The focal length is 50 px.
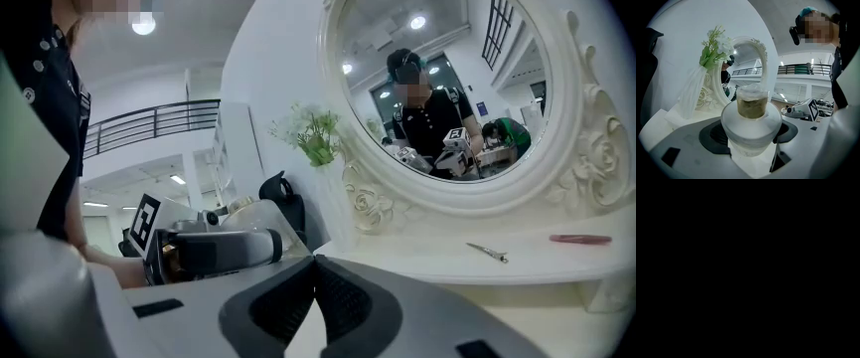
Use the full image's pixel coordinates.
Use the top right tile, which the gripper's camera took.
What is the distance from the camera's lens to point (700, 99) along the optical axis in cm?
20.4

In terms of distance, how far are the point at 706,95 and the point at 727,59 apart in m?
0.21

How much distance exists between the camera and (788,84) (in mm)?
2585

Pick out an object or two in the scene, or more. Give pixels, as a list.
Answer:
- small container (751, 122)

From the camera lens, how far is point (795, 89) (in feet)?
9.39

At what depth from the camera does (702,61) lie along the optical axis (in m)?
0.13

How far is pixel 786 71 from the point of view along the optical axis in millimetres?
2788

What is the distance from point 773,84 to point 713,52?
92.8 cm

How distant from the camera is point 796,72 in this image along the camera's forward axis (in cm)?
234.3

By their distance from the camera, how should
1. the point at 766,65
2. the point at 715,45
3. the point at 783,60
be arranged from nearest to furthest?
the point at 715,45, the point at 766,65, the point at 783,60

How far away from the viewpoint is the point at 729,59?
0.23 meters

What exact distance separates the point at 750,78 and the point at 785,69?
8.510 ft

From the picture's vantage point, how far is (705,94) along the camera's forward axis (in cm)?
22.7

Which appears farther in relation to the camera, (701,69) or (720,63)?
(720,63)

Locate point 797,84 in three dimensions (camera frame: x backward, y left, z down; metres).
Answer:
(-2.171, -2.487, -0.249)

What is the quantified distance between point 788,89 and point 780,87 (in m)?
0.61

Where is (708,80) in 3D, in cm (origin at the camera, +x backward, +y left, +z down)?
(-23.0, 20.6, -4.6)

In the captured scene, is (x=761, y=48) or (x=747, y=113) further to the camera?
(x=761, y=48)
